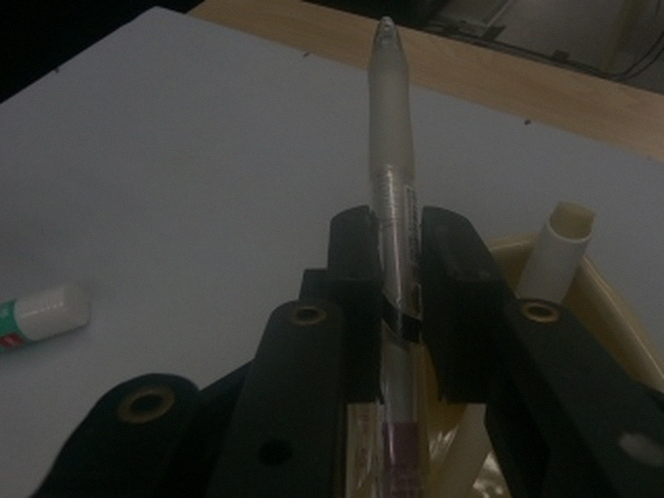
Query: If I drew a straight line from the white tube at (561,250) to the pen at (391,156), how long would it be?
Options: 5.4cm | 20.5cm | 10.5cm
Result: 5.4cm
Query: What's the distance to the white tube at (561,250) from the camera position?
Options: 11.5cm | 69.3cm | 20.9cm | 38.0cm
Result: 11.5cm
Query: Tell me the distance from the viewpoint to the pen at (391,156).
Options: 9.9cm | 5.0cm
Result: 9.9cm
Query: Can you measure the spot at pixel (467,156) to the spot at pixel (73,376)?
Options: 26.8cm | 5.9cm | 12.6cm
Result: 26.8cm
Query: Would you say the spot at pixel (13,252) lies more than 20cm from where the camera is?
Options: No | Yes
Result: Yes
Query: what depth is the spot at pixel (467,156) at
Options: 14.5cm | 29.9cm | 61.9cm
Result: 29.9cm
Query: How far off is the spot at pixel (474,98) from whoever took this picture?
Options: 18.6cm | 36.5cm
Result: 36.5cm
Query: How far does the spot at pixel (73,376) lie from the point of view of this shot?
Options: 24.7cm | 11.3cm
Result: 24.7cm
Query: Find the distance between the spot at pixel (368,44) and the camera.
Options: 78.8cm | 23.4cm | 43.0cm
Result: 43.0cm
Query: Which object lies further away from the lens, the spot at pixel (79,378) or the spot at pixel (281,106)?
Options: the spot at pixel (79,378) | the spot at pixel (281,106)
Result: the spot at pixel (281,106)
